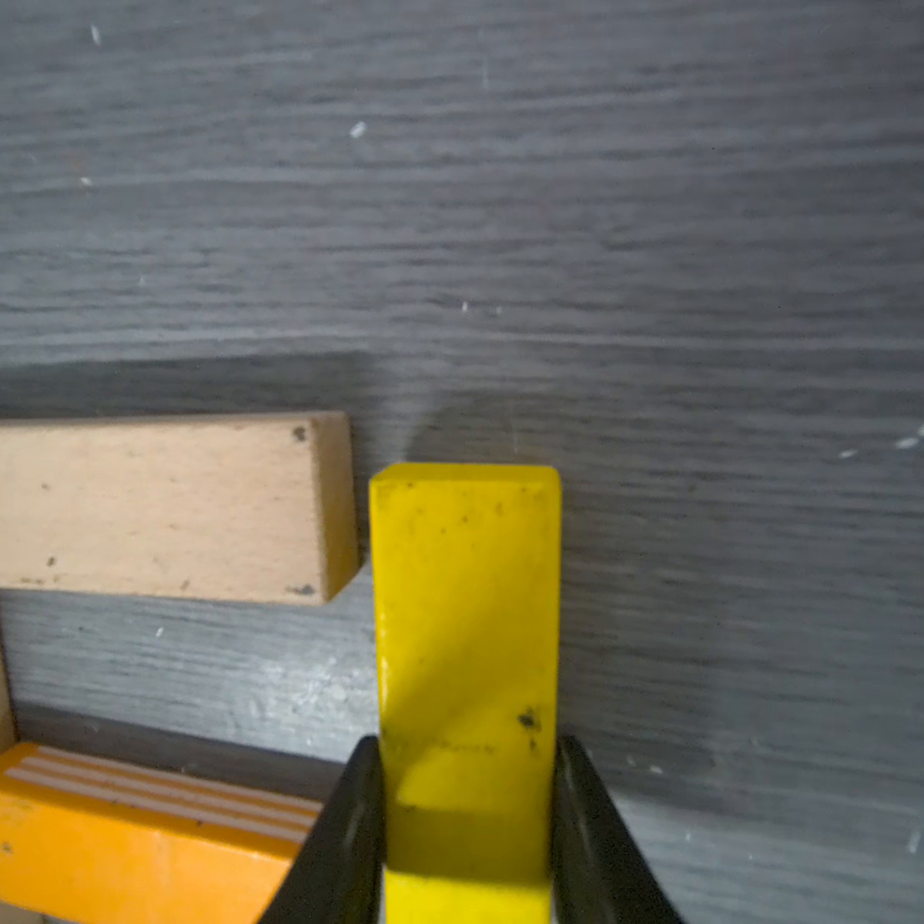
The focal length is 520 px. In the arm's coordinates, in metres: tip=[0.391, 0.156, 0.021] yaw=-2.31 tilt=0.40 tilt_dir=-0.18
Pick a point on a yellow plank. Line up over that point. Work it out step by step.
Yellow plank: pixel (467, 623)
Spot straight below the gripper: (481, 760)
Offset right in the picture ≈ 0.000 m
Offset up in the picture ≈ 0.030 m
Picture right, in the arm's axes = (cos(yaw), sin(yaw)) = (cos(-2.31), sin(-2.31)) = (-0.674, -0.739)
Picture up, in the arm's axes = (-sin(yaw), cos(yaw)) = (0.739, -0.674)
Move = offset right × picture right + offset up × picture up = 0.000 × (-0.674, -0.739) + 0.030 × (0.739, -0.674) = (0.022, -0.020) m
Goal = tip + move = (0.391, 0.156) + (0.022, -0.020) = (0.413, 0.136) m
Length of the move = √(0.022² + (-0.020)²) = 0.030 m
Lined up to begin with (within 0.02 m)? 0.030 ≥ 0.02, so no
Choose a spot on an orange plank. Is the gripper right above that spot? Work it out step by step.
Orange plank: pixel (121, 831)
Spot straight below the gripper: (481, 760)
Offset right in the picture ≈ -0.075 m
Offset up in the picture ≈ -0.021 m
Picture right, in the arm's axes = (cos(yaw), sin(yaw)) = (cos(-2.31), sin(-2.31)) = (-0.674, -0.739)
Picture up, in the arm's axes = (-sin(yaw), cos(yaw)) = (0.739, -0.674)
Move = offset right × picture right + offset up × picture up = -0.075 × (-0.674, -0.739) + (-0.021) × (0.739, -0.674) = (0.035, 0.070) m
Goal = tip + move = (0.391, 0.156) + (0.035, 0.070) = (0.426, 0.226) m
Length of the move = √(0.035² + 0.070²) = 0.078 m
Lined up (within 0.02 m)? 0.078 ≥ 0.02, so no
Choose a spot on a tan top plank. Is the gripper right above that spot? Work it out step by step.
Tan top plank: pixel (121, 509)
Spot straight below the gripper: (481, 760)
Offset right in the picture ≈ -0.064 m
Offset up in the picture ≈ 0.043 m
Picture right, in the arm's axes = (cos(yaw), sin(yaw)) = (cos(-2.31), sin(-2.31)) = (-0.674, -0.739)
Picture up, in the arm's axes = (-sin(yaw), cos(yaw)) = (0.739, -0.674)
Move = offset right × picture right + offset up × picture up = -0.064 × (-0.674, -0.739) + 0.043 × (0.739, -0.674) = (0.075, 0.018) m
Goal = tip + move = (0.391, 0.156) + (0.075, 0.018) = (0.466, 0.174) m
Length of the move = √(0.075² + 0.018²) = 0.077 m
Lined up (within 0.02 m)? 0.077 ≥ 0.02, so no
